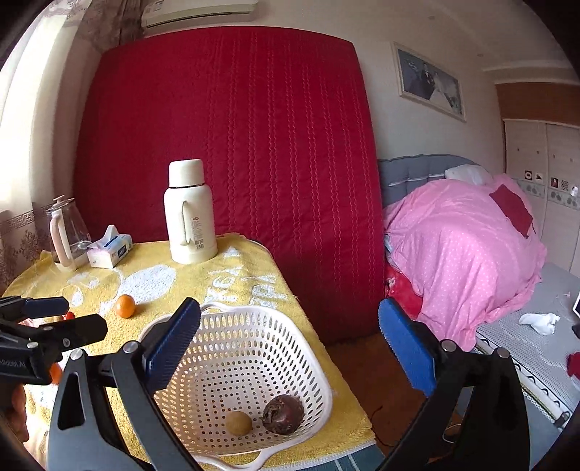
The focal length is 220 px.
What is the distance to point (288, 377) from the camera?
0.20m

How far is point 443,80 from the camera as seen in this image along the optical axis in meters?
1.48

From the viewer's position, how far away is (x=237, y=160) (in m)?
1.01

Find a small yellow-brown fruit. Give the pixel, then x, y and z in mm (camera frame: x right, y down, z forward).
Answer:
(239, 423), at (-46, 177, 154)

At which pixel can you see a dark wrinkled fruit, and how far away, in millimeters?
(283, 419), 149 millimeters

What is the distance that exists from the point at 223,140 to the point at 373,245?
95.8 cm

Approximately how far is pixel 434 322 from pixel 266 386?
0.89 metres

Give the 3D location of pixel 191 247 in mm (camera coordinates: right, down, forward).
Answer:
(-229, 23, 496)

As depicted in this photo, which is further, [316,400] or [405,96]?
[405,96]

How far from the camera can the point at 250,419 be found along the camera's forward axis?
0.547 ft

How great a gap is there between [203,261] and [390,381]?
1.01m

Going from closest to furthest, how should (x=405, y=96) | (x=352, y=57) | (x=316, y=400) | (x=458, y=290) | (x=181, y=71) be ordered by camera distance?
(x=316, y=400) → (x=458, y=290) → (x=181, y=71) → (x=352, y=57) → (x=405, y=96)

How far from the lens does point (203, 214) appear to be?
500mm

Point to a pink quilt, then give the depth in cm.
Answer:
(463,253), 71.0 cm

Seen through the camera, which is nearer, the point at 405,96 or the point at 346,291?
the point at 346,291

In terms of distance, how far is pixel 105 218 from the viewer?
2.934ft

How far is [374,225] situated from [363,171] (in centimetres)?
30.6

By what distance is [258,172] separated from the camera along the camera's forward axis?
3.400ft

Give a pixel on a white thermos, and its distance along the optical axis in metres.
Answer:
[189,212], 0.467 metres

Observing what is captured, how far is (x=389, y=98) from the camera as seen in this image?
1.43m

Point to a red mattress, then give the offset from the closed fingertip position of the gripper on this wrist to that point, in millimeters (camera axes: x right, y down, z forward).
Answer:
[232,144], offset (-271, -491, 873)

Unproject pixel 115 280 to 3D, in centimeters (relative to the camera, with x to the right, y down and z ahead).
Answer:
(-39.4, 9.8, 39.4)

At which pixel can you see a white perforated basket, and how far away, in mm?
(253, 347), 247 mm
